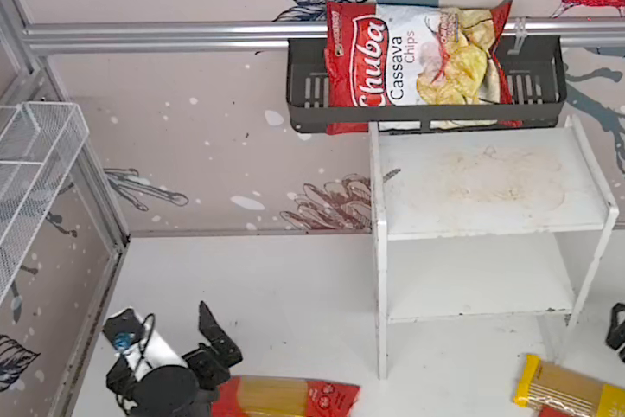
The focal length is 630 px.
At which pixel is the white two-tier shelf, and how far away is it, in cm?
(506, 226), 78.2 cm
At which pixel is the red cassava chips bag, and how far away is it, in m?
(377, 54), 0.881 m
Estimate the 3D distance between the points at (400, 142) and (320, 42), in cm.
19.2
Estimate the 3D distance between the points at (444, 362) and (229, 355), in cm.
41.5
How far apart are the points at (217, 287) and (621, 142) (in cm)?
78.3
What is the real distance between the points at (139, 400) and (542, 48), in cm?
75.1
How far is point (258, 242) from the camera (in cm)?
126.4
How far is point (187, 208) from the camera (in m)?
1.236
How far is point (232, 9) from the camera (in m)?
0.931
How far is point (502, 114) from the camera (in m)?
0.916
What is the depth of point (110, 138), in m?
1.110
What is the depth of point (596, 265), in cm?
83.0
